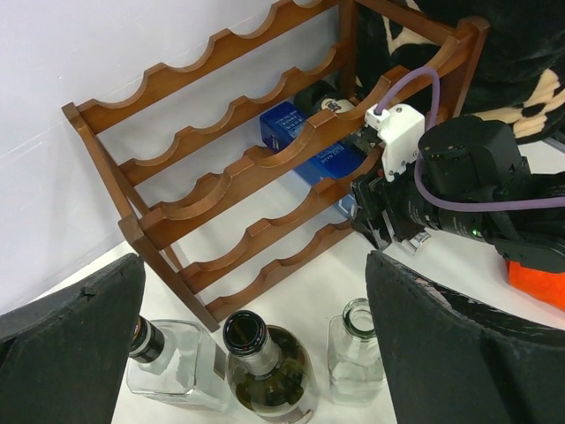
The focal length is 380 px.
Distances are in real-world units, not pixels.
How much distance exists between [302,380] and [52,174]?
42.3cm

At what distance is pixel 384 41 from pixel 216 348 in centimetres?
47.3

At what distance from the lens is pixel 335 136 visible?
1.300 feet

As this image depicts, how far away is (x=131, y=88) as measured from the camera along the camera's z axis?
495mm

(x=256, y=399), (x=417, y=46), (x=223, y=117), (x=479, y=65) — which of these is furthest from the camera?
(x=223, y=117)

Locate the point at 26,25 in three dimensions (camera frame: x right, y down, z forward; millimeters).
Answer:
(-269, -196, 380)

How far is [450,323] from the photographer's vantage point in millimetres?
85

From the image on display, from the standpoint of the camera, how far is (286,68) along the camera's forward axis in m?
0.632

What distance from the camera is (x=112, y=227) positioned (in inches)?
24.52

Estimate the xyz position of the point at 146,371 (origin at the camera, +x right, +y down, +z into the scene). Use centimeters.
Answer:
(-11.6, 13.6, 31.8)

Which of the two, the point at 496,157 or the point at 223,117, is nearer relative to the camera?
the point at 496,157

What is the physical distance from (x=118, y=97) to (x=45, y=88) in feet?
0.288

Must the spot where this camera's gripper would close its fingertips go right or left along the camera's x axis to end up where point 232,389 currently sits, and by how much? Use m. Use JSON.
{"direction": "left", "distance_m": 0.032}

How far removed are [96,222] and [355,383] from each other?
0.465 metres

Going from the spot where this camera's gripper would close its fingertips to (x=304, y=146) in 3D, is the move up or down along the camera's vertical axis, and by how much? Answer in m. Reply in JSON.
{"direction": "up", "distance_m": 0.084}

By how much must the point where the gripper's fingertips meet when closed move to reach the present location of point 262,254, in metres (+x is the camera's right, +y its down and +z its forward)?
(-0.021, 0.048, 0.445)

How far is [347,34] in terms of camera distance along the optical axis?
0.603m

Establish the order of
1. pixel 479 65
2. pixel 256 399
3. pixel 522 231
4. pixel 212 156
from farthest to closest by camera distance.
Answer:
pixel 212 156
pixel 479 65
pixel 522 231
pixel 256 399

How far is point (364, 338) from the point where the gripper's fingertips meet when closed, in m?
0.150

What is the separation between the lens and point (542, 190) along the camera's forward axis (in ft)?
1.085

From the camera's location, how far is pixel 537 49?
17.56 inches

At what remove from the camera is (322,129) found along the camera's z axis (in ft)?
1.256

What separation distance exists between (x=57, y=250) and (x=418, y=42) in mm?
610

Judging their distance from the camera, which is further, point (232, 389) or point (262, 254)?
point (262, 254)

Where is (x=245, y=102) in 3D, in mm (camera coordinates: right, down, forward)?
(-57, -166, 579)

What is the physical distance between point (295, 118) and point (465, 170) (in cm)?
34.6

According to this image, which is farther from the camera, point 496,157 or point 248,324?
point 496,157
